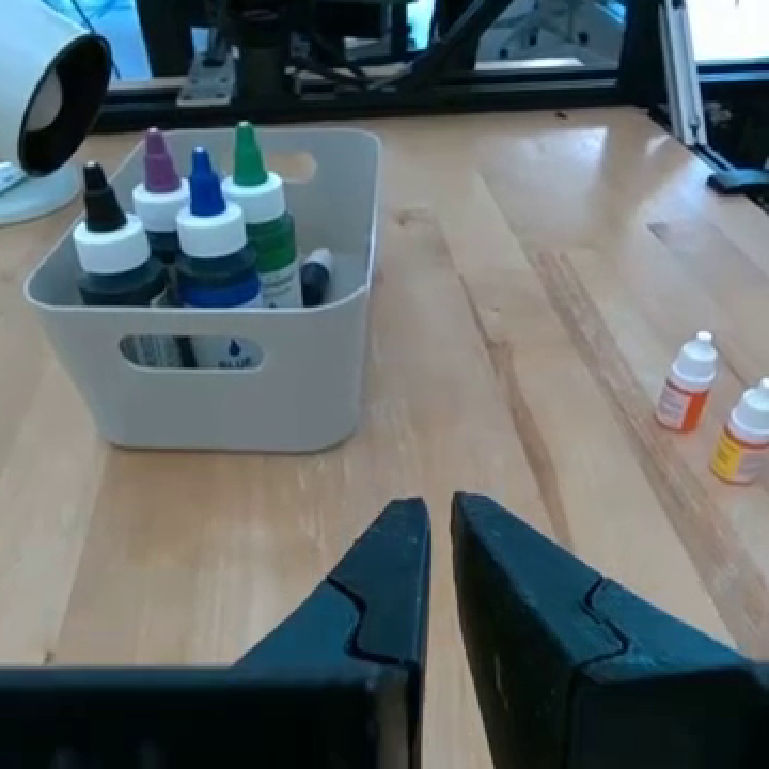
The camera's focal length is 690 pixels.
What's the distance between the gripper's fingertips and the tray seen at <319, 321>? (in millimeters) About 170 mm from the tray seen at <319, 321>.
